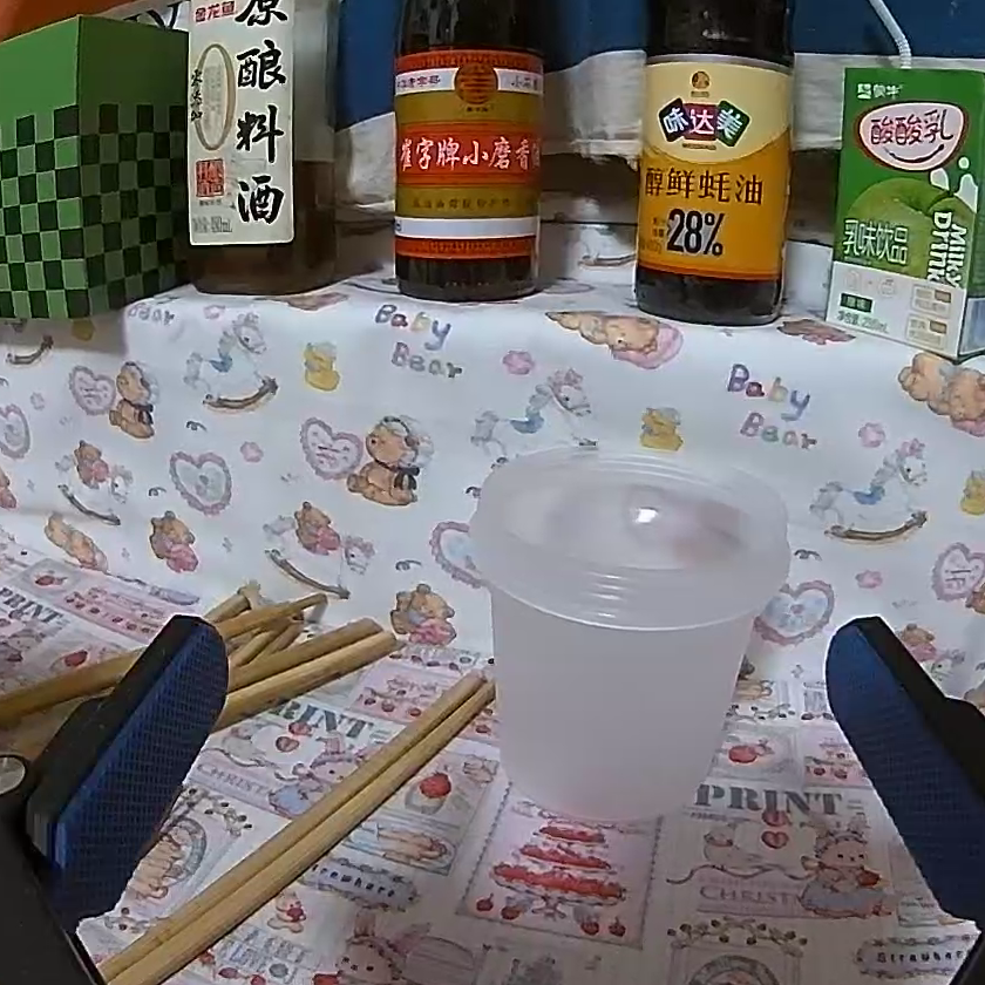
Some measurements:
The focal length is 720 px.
To swap the places of the translucent white cup and the red-capped bottle at 467,74, which way in the image must the translucent white cup move, right or left?
=> left
If this photo were rotated 90 degrees clockwise, would the red-capped bottle at 467,74 end up above or below the translucent white cup?
=> above
Which way should the green checkered box at 36,160 be pushed to move it toward the nearest side edge of the photo, left or right?
=> left
